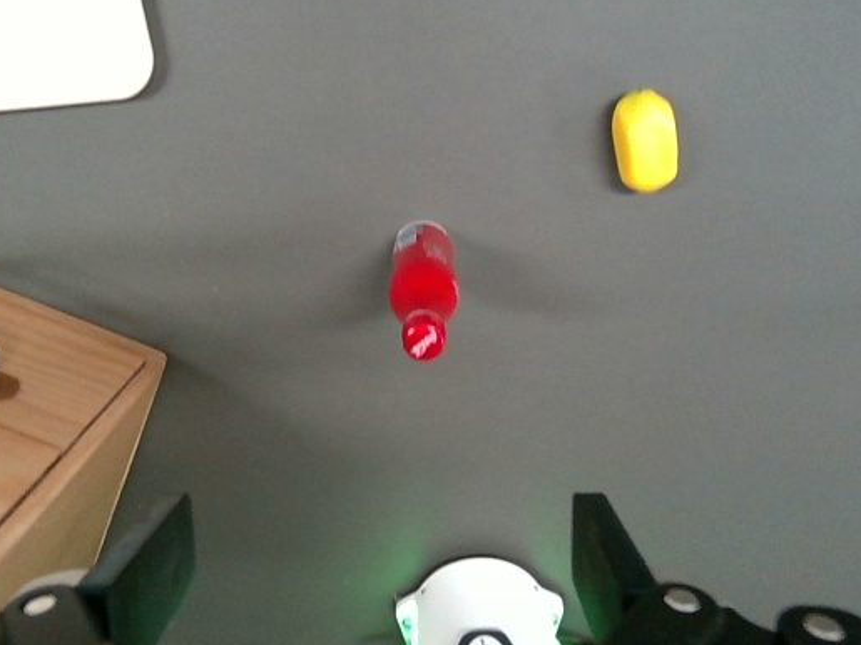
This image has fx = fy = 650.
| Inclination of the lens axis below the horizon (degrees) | 65° |
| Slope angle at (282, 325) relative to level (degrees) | 0° |
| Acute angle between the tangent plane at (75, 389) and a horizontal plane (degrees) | 89° |
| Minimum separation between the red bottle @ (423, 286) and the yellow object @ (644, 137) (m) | 0.146 meters |
